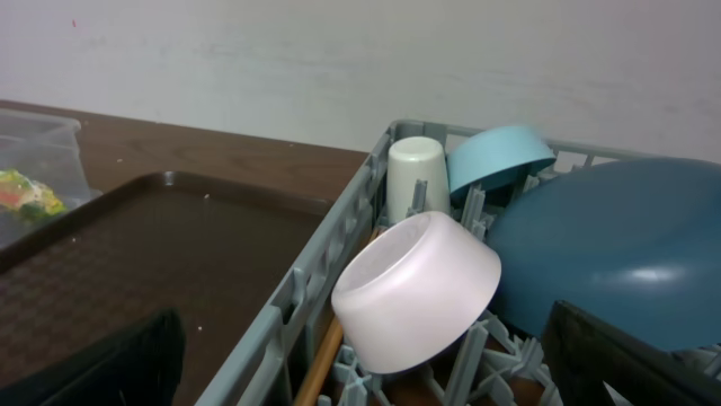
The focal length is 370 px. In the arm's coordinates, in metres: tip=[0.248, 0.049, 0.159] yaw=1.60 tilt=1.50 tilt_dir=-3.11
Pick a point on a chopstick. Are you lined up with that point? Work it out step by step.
Chopstick: pixel (321, 360)
Spot straight below the gripper: below the image
Gap right in the image ≈ -0.020 m
Gap up in the image ≈ 0.096 m
Image right, in the arm's axes = (cos(yaw), sin(yaw)) = (cos(1.60), sin(1.60)) = (-0.029, 1.000)
Image up, in the arm's axes = (-sin(yaw), cos(yaw)) = (-1.000, -0.029)
Move = gap right · image right + gap up · image up = -0.020 · (-0.029, 1.000) + 0.096 · (-1.000, -0.029) = (-0.095, -0.023) m
New position = tip + move = (0.248, 0.049) + (-0.095, -0.023) = (0.153, 0.026) m
Distance to move = √((-0.095)² + (-0.023)²) = 0.098 m
Lined up (within 0.02 m)? 0.098 ≥ 0.02, so no
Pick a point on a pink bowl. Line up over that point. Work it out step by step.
Pink bowl: pixel (417, 287)
Spot straight below the gripper: below the image
Gap right in the image ≈ 0.035 m
Gap up in the image ≈ 0.089 m
Image right, in the arm's axes = (cos(yaw), sin(yaw)) = (cos(1.60), sin(1.60)) = (-0.029, 1.000)
Image up, in the arm's axes = (-sin(yaw), cos(yaw)) = (-1.000, -0.029)
Move = gap right · image right + gap up · image up = 0.035 · (-0.029, 1.000) + 0.089 · (-1.000, -0.029) = (-0.090, 0.032) m
New position = tip + move = (0.248, 0.049) + (-0.090, 0.032) = (0.158, 0.081) m
Distance to move = √((-0.090)² + 0.032²) = 0.096 m
Lined up before moving (within 0.02 m)? 0.096 ≥ 0.02, so no
